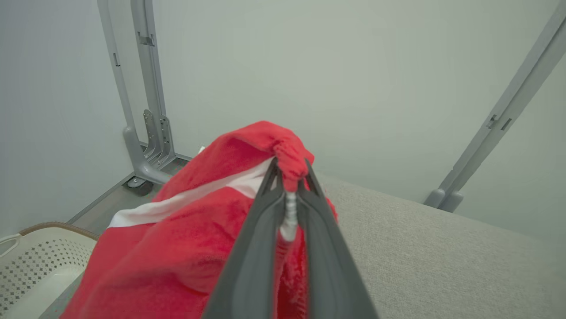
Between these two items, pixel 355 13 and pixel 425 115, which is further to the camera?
pixel 425 115

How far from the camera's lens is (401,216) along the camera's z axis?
13.31 inches

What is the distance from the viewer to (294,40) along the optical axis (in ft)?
1.488

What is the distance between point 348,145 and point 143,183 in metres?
0.681

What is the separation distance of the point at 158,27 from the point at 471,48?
27.07 inches

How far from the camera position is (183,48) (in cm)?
51.2

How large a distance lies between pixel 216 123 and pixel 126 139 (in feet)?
0.914

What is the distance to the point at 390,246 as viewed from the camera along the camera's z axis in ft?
0.938

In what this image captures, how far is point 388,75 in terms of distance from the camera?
47.3 centimetres

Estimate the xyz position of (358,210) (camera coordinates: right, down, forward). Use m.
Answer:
(0.118, 0.088, 0.333)

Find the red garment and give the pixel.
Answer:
[185,230]

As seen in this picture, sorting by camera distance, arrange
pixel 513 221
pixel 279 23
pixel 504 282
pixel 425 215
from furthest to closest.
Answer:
pixel 513 221, pixel 279 23, pixel 425 215, pixel 504 282

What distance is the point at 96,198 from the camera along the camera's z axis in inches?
23.38

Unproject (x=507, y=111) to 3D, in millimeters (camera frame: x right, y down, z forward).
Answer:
(534, -100, 485)

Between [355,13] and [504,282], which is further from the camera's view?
[355,13]

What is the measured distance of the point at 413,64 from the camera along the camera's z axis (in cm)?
45.5

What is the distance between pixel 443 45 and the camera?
429 mm

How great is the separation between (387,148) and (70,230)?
78.9 centimetres
